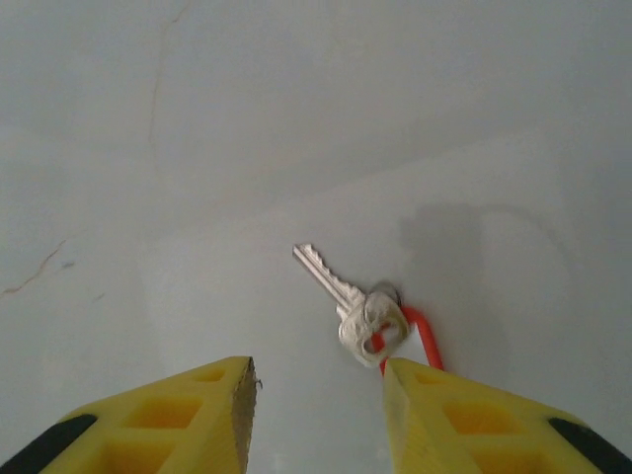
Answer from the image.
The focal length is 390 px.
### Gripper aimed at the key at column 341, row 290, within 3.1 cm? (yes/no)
yes

